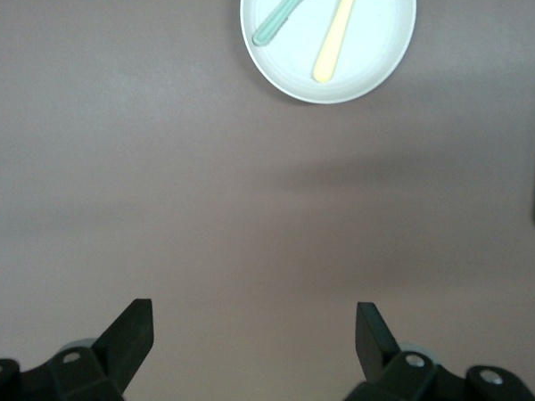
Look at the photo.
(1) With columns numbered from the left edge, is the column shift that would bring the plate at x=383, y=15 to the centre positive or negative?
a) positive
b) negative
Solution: b)
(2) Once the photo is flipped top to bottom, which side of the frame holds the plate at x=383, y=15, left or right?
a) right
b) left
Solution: a)
